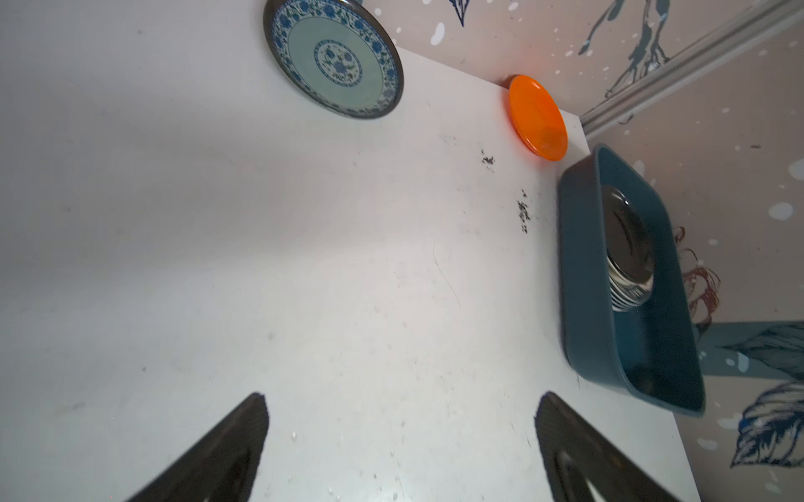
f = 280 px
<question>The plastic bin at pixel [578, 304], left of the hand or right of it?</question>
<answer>Right!</answer>
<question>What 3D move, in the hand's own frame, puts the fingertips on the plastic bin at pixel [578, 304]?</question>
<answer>Right by 24.2 cm / down by 14.8 cm / forward by 23.9 cm</answer>
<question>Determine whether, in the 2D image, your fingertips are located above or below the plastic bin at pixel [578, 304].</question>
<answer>Below</answer>
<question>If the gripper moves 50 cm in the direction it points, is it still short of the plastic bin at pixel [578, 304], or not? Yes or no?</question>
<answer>no</answer>
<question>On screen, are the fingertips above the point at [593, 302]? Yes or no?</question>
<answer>No</answer>
